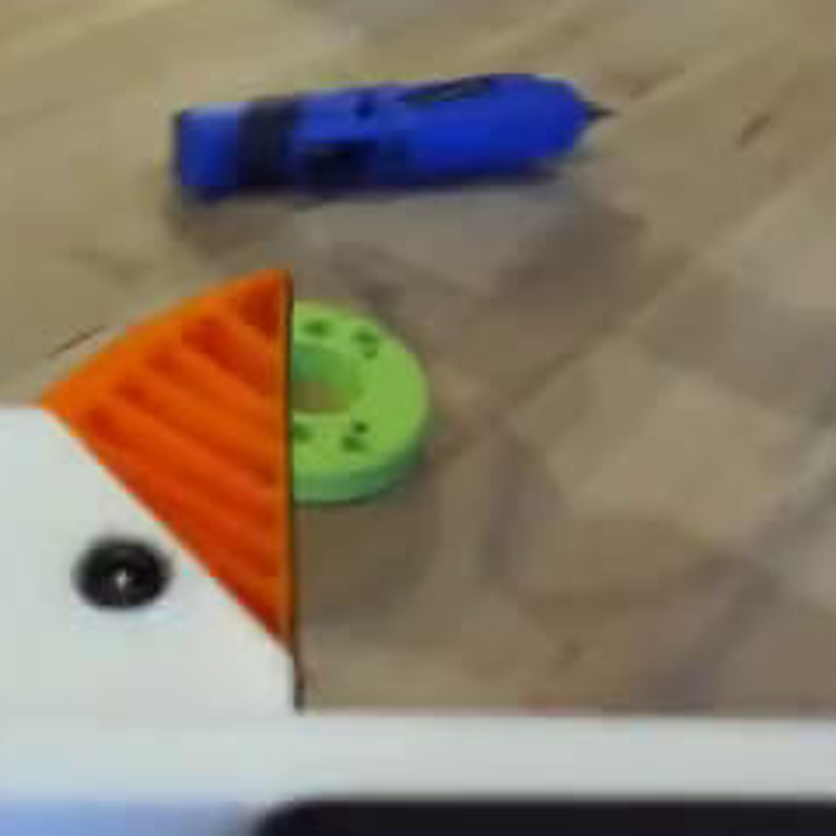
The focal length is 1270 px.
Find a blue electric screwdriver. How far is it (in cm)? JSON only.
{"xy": [484, 127], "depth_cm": 58.7}
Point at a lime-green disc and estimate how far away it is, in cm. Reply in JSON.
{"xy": [358, 379], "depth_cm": 46.5}
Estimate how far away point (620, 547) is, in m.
0.44
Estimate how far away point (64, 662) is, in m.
0.10
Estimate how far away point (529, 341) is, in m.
0.52
